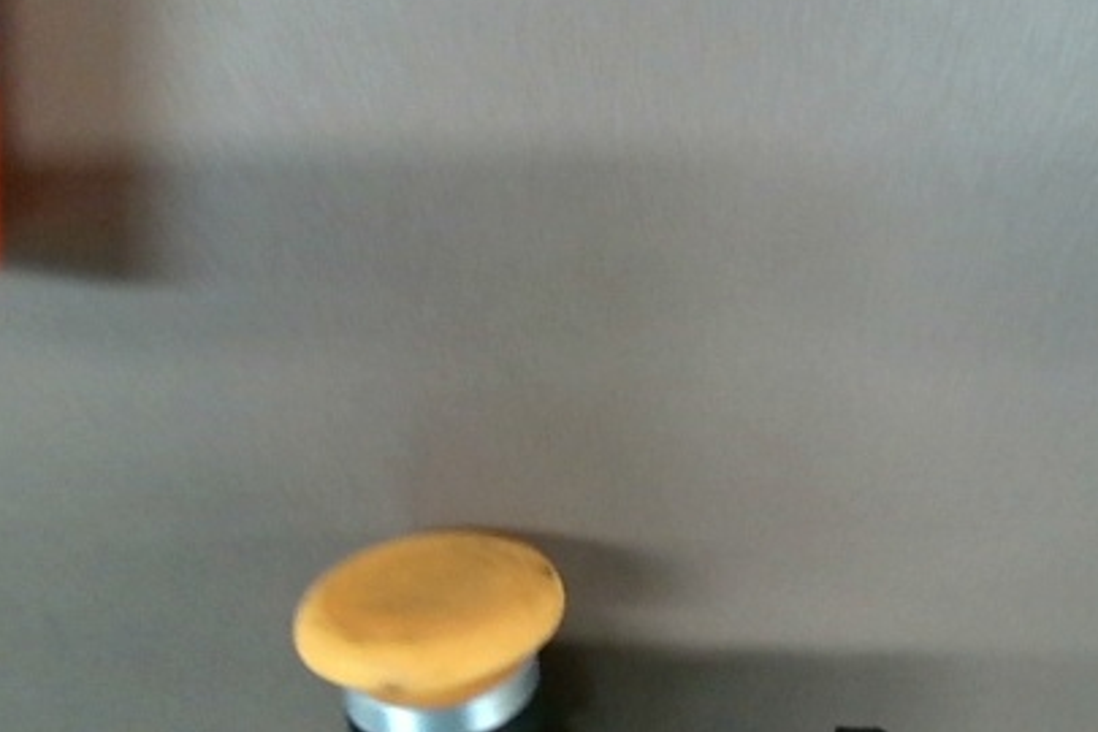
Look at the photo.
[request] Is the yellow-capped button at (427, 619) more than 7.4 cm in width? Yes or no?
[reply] No.
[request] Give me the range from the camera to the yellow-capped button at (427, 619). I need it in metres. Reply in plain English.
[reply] The yellow-capped button at (427, 619) lies at roughly 0.15 m from the camera.
